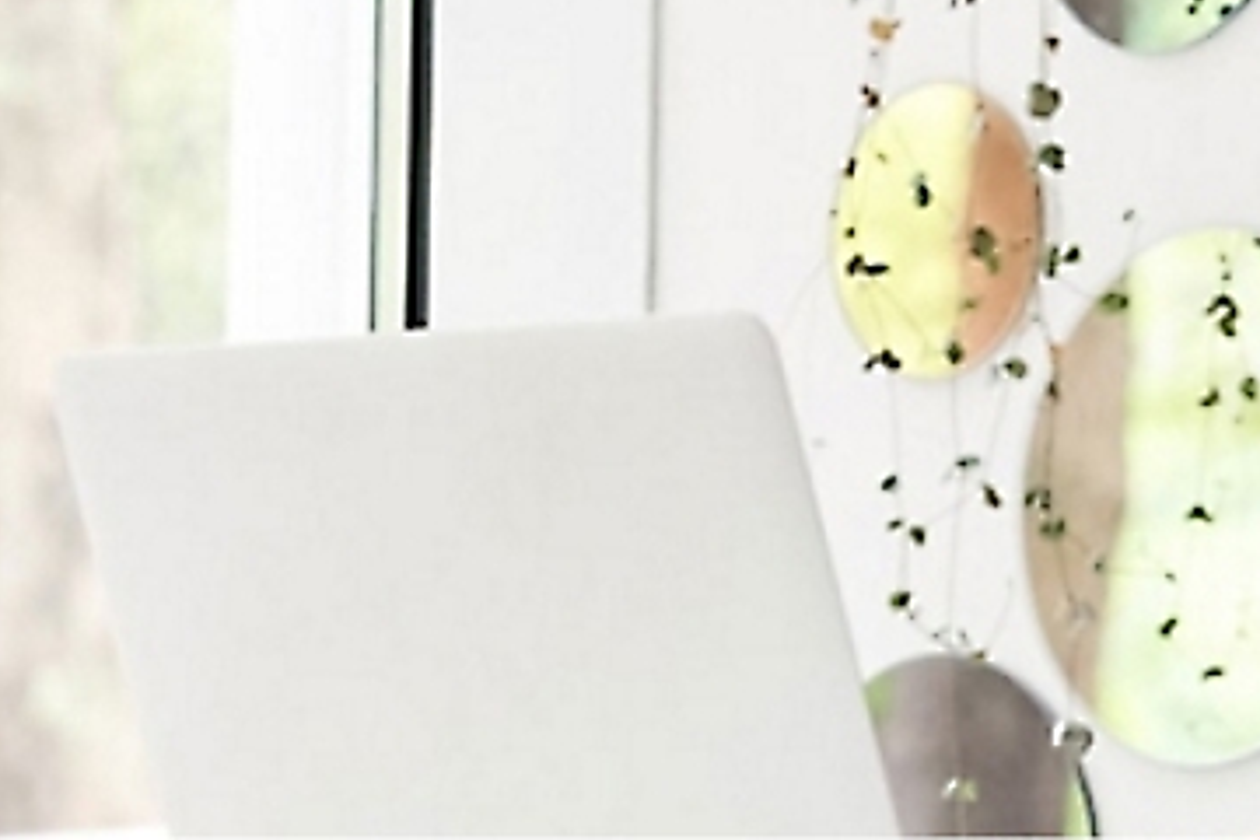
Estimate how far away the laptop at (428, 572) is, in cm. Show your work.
Endpoints: (107, 609), (834, 567)
Real span ≈ 24.8 cm
Apparent span = √((834 - 107)² + (609 - 567)²) = 728 px
Focal length ≈ 7310 px
Distance from the camera = focal length · real span / apparent span = 7310 · 24.8 / 728 = 249.0 cm
